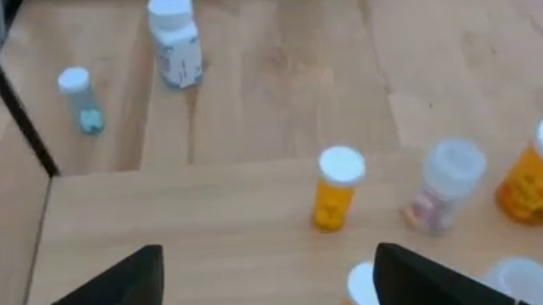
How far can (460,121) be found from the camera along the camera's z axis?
444 mm

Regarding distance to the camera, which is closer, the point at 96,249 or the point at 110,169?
the point at 96,249

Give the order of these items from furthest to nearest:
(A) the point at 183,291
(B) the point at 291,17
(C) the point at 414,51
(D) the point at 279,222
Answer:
(B) the point at 291,17 > (C) the point at 414,51 > (D) the point at 279,222 > (A) the point at 183,291

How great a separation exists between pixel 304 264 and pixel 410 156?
12.4 cm

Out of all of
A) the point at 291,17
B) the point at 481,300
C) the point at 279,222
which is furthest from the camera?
the point at 291,17

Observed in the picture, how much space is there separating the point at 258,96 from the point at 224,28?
0.391ft

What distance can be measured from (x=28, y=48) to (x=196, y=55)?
21.6 cm

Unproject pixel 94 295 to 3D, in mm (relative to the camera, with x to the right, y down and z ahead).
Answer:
(-30, 24, 72)

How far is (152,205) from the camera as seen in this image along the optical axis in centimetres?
31.8

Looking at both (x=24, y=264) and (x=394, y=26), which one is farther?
(x=394, y=26)

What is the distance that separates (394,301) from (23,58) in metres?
0.52

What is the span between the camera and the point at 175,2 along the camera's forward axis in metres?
0.42

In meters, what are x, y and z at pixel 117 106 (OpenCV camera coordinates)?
(-0.155, -0.047, 0.447)

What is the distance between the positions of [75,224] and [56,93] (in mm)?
207

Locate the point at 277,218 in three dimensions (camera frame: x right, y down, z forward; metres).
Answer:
(0.004, 0.046, 0.316)

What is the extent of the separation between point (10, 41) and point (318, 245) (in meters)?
0.44

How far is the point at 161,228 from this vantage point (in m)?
0.31

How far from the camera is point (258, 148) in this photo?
1.366 ft

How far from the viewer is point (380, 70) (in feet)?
1.60

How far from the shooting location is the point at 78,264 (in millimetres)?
287

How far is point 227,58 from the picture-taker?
49.8cm

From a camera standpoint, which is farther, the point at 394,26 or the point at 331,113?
the point at 394,26

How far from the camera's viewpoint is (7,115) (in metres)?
0.43
